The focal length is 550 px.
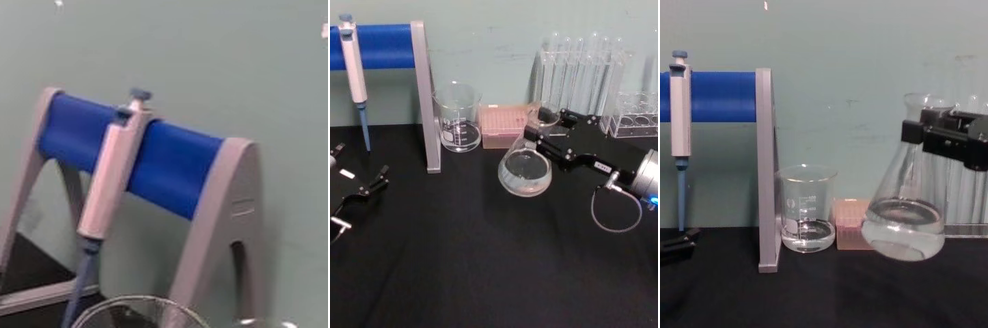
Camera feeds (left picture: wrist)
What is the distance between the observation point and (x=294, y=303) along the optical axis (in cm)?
49.3

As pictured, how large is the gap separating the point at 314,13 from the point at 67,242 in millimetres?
485

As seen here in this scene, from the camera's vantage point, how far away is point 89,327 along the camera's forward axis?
0.163 meters

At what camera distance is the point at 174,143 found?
1.514 feet

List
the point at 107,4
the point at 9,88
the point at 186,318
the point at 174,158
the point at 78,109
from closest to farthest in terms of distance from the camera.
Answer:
the point at 186,318 → the point at 174,158 → the point at 78,109 → the point at 107,4 → the point at 9,88

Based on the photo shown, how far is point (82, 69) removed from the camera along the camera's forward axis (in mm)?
732

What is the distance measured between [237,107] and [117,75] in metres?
0.197

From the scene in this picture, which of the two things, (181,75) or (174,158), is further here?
(181,75)

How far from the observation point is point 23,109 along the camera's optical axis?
0.873 m

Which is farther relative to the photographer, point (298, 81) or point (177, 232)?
point (177, 232)

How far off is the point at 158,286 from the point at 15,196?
19.6 cm

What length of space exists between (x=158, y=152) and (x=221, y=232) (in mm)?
96

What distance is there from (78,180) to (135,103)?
214 millimetres

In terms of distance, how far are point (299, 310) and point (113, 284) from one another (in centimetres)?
28.7

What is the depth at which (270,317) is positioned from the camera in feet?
1.676

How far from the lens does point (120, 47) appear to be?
66.6cm

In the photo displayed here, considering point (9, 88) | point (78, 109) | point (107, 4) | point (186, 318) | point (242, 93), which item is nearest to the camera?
point (186, 318)

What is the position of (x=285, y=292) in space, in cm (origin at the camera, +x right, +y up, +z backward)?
(11.0, -11.7, -49.9)

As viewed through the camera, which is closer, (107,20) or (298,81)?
(298,81)

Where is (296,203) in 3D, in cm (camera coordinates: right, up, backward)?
(11.4, -3.5, -48.6)

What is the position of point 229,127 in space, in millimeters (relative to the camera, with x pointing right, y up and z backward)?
(63, 35, -540)

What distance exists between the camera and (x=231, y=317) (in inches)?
21.84

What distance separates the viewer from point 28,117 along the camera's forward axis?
0.863 m
